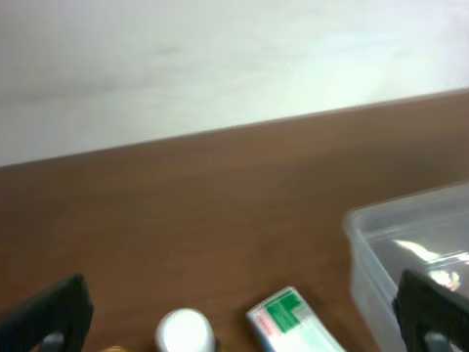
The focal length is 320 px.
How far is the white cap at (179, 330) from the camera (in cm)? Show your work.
Actual size ~ 3.6 cm
Edges: (156, 330), (212, 330)
Apparent size = 212 - 156 = 56 px
Distance from the camera = focal length * actual size / apparent size = 320 * 3.6 / 56 = 20.6 cm
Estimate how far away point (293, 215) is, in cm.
43.0
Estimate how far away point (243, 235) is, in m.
0.411
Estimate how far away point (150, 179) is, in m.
0.536
